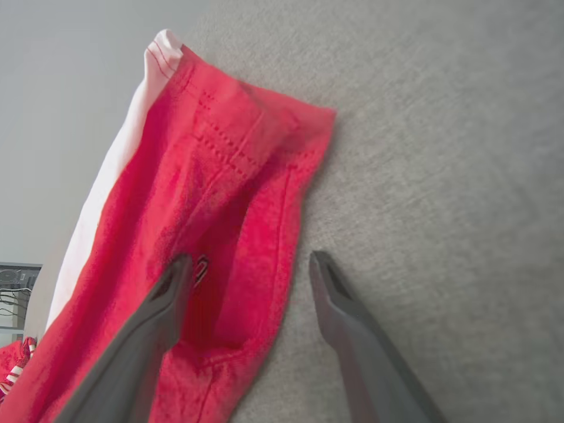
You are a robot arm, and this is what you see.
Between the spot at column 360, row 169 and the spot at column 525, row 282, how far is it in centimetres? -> ~5.8 centimetres
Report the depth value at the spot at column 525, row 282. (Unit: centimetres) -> ~7.7 centimetres
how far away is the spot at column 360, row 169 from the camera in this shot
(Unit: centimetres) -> ~11.3 centimetres
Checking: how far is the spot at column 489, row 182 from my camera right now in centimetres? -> ~8.7 centimetres
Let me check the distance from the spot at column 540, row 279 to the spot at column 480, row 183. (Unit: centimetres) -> ~2.8 centimetres
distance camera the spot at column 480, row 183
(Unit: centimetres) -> ~8.8 centimetres
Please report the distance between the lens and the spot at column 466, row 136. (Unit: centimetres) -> ~9.3 centimetres
